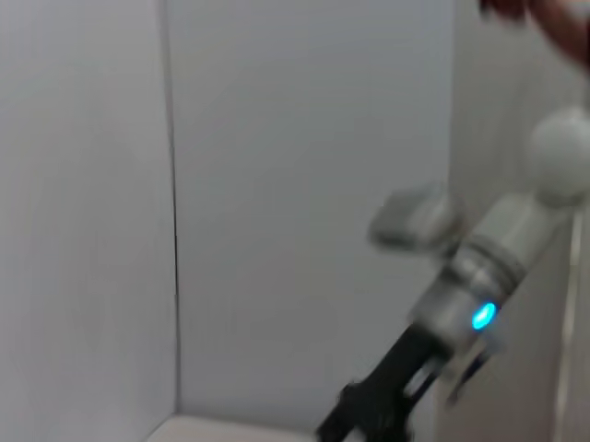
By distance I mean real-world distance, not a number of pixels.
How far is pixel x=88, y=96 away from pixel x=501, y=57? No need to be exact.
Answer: 55 in
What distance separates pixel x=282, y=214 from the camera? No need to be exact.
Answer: 31 in
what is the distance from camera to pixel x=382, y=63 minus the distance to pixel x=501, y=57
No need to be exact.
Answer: -36 in
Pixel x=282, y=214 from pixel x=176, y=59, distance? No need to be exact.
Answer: 10 in
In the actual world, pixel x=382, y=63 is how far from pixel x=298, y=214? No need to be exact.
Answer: 9 in
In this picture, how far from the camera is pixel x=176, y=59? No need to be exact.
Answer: 30 in
